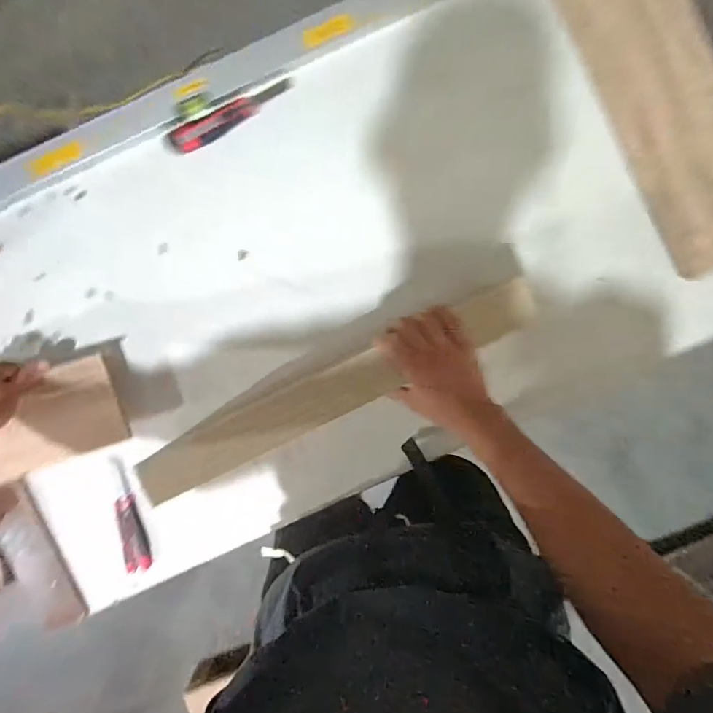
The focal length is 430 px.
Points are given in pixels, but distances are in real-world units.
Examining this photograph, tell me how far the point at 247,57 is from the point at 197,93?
0.311 feet

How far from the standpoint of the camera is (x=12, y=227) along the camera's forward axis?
0.672 metres

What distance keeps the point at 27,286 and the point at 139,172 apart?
0.255 meters

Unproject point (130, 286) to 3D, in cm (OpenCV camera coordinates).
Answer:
(-36.3, -11.4, 68.6)

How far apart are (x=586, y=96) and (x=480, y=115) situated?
0.159m

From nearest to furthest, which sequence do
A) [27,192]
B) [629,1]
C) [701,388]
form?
1. [629,1]
2. [27,192]
3. [701,388]

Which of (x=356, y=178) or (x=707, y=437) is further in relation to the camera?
(x=707, y=437)

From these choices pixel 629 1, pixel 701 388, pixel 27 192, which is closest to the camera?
pixel 629 1

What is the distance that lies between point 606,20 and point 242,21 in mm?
1897

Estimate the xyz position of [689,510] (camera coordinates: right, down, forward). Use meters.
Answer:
(1.289, 0.596, 1.687)

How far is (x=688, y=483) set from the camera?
65.75 inches

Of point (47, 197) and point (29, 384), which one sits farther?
point (47, 197)

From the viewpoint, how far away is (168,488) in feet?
1.872

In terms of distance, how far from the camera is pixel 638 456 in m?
1.681

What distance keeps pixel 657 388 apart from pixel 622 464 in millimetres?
325

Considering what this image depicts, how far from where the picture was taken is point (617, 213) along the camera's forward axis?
2.203 ft

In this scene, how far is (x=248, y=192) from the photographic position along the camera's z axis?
69.2 cm

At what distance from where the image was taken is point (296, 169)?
2.357ft

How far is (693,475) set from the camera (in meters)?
1.666

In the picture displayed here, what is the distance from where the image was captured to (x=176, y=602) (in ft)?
5.742

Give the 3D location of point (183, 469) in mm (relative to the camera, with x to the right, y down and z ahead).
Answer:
(-234, 152, 582)

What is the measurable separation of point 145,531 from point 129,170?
57.3 centimetres

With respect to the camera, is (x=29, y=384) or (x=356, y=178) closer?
(x=29, y=384)
